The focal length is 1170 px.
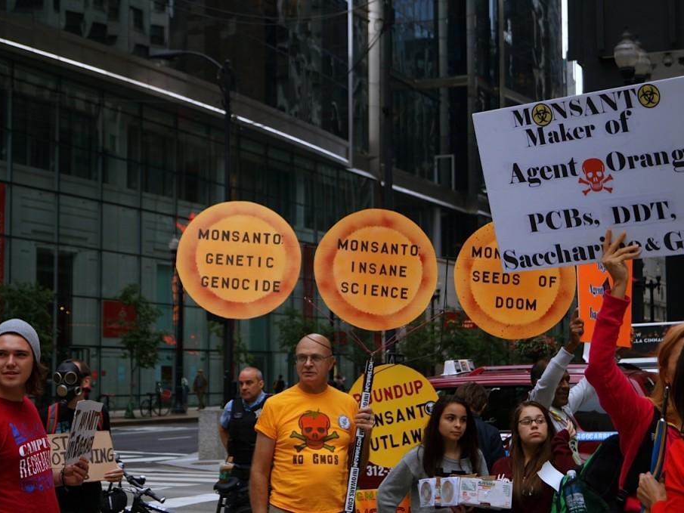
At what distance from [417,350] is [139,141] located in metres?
15.6

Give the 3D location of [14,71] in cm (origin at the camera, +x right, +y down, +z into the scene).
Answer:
(-1111, -629, 3979)

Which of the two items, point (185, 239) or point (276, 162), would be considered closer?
point (185, 239)

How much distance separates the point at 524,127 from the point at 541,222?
1.77ft

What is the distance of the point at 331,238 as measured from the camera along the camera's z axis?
10.7 metres

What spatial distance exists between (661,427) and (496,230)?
2305mm

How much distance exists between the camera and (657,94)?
18.4ft

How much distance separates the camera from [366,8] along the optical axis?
193ft

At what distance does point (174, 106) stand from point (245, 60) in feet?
13.3

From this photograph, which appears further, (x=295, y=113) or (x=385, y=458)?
(x=295, y=113)

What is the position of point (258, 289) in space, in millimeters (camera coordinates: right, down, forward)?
(-794, 315, 11104)

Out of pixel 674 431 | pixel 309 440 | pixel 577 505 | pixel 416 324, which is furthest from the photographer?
pixel 416 324

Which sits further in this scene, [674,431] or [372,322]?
[372,322]

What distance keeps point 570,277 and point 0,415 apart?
23.1 ft

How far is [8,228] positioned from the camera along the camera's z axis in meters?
39.6

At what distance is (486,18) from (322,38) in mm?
16569

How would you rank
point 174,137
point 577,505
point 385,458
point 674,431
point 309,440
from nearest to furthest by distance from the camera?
point 674,431
point 577,505
point 309,440
point 385,458
point 174,137

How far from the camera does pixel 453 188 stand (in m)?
67.5

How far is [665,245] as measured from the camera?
543 centimetres

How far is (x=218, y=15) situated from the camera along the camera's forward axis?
4728 cm

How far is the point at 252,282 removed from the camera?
11142 millimetres

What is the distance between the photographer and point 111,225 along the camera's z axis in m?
44.5

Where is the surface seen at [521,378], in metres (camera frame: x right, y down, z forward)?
(1.49, 1.02, 9.76)
